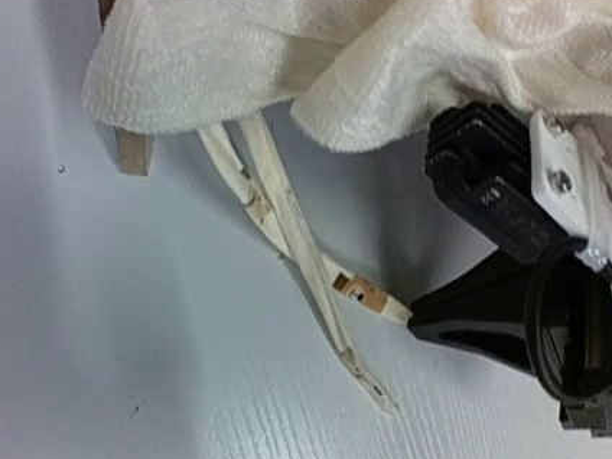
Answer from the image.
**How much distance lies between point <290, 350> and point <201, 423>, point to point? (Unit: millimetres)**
54 mm

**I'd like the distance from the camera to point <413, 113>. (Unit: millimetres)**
136 mm

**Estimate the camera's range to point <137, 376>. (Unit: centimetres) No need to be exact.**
20 cm

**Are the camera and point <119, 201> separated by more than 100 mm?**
yes

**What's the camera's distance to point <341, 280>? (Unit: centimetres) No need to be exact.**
24 cm

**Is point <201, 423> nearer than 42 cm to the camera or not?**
yes

